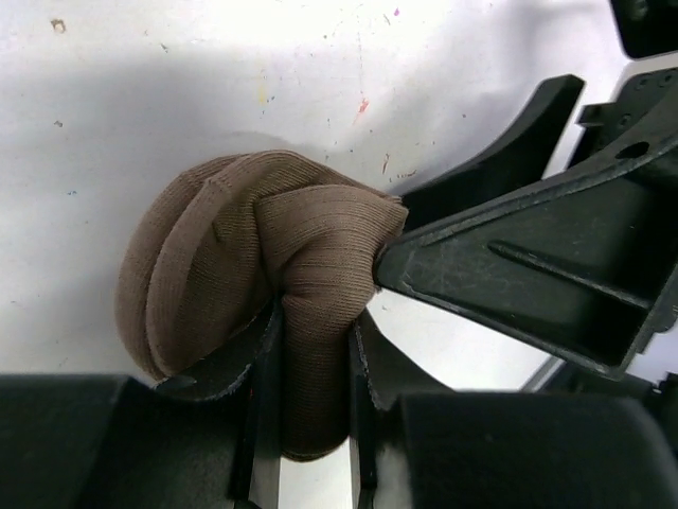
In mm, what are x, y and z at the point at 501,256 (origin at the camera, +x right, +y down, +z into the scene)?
(50, 0, 126)

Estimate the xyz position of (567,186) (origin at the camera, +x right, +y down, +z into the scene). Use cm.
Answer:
(6.7, -2.1, 12.0)

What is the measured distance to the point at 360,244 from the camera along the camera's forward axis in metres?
0.127

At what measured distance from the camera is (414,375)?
8.0 cm

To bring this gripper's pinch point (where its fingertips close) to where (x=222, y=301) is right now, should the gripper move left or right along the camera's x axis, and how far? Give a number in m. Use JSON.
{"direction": "left", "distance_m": 0.032}

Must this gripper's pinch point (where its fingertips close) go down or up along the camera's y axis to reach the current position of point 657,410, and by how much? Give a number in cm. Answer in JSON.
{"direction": "down", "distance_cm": 11.9}

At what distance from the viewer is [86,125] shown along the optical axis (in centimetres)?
10.6

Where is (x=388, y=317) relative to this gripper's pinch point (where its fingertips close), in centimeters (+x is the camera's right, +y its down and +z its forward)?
(3.2, 1.3, 6.1)

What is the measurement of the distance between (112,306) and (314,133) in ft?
0.296

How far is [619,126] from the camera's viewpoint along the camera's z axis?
0.522 feet

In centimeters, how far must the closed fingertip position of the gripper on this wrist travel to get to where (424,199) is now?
6.5

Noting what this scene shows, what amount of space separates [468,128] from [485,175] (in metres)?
0.055

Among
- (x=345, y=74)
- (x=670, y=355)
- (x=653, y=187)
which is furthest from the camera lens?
(x=670, y=355)

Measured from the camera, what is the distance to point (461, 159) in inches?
8.75

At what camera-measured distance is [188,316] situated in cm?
12.8

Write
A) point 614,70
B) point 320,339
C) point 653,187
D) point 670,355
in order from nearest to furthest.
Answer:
point 320,339, point 653,187, point 614,70, point 670,355

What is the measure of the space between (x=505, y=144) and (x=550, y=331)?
0.084 meters

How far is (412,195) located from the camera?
17.4 centimetres

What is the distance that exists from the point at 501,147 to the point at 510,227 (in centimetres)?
6.8

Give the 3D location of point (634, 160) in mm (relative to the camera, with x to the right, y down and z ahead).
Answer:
(83, -27, 115)

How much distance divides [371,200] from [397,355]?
0.056 metres

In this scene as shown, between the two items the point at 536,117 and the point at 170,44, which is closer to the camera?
the point at 170,44

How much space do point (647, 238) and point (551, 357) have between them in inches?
12.24

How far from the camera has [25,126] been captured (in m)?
0.098

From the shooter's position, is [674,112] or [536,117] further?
[536,117]

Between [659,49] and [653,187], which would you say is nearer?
[653,187]

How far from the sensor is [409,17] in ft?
0.571
